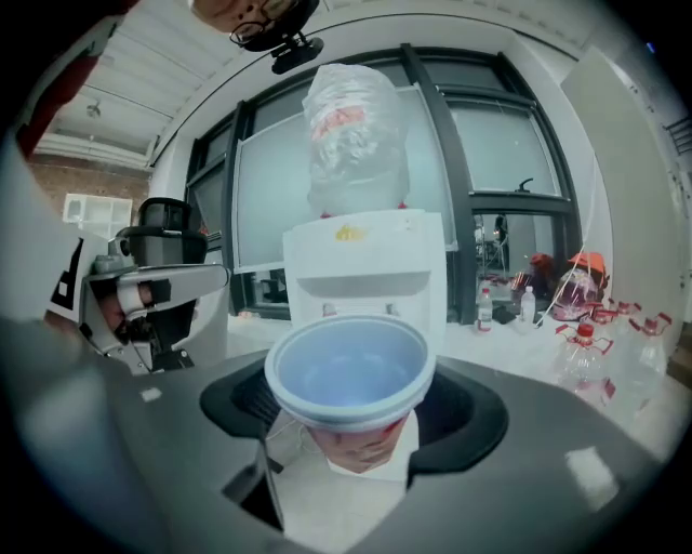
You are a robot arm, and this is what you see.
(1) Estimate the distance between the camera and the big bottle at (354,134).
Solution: 29.4 cm
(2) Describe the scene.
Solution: A dark gripper holds a cup with a pale interior in front of a white water dispenser topped with a large plastic-covered jug. Behind it are dark-framed windows with pale blinds, and clear bottles with red caps stand on the right. Part of a robot-like machine is visible on the left.
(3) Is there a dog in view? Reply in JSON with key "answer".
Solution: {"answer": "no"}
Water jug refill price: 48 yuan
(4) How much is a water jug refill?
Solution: A water jug refill costs 48 yuan.
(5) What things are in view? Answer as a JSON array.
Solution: ["cup", "gripper", "water dispenser", "water jug", "plastic bottles", "windows", "blinds", "white shelf"]
